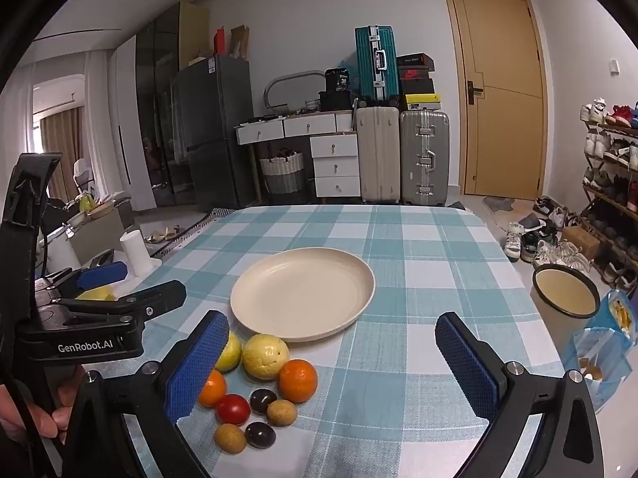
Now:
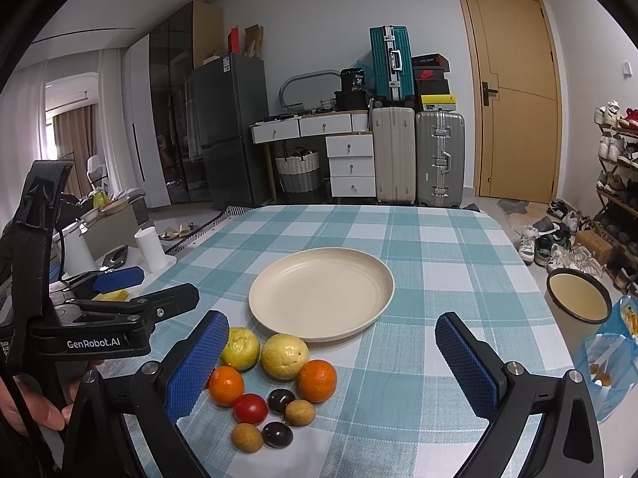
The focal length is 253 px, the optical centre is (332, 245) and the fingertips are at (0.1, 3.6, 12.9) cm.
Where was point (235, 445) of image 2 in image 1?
[219, 446]
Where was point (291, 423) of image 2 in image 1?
[274, 423]
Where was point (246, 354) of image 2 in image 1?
[228, 355]
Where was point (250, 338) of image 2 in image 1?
[231, 339]
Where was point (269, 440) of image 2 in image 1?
[251, 441]
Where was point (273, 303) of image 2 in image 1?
[254, 304]
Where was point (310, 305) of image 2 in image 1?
[291, 305]
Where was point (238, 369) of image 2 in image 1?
[220, 370]
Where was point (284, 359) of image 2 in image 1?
[264, 359]
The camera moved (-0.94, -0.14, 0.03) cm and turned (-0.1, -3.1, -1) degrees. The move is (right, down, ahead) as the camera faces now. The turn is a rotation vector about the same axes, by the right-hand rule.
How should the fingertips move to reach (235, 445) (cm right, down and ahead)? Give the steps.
Match in image 1: (219, 446)
Lens distortion: too large to triangulate
Estimated depth ~ 15.7 cm
Right of the camera ~ -8.5 cm
Down from the camera ~ 17.6 cm
From the fingertips = (right, down, depth) - fingertips = (-8.5, 17.6, 15.7) - (0.1, 3.6, 12.9) = (-8.6, 14.0, 2.8) cm
Would closing now pinch that exact spot? no
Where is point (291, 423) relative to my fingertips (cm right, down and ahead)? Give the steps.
Match in image 1: (274, 423)
Lens distortion: too large to triangulate
Estimated depth ~ 18.6 cm
Right of the camera ~ -3.7 cm
Down from the camera ~ 16.2 cm
From the fingertips = (right, down, depth) - fingertips = (-3.7, 16.2, 18.6) - (0.1, 3.6, 12.9) = (-3.8, 12.6, 5.7) cm
Would closing now pinch that exact spot? no
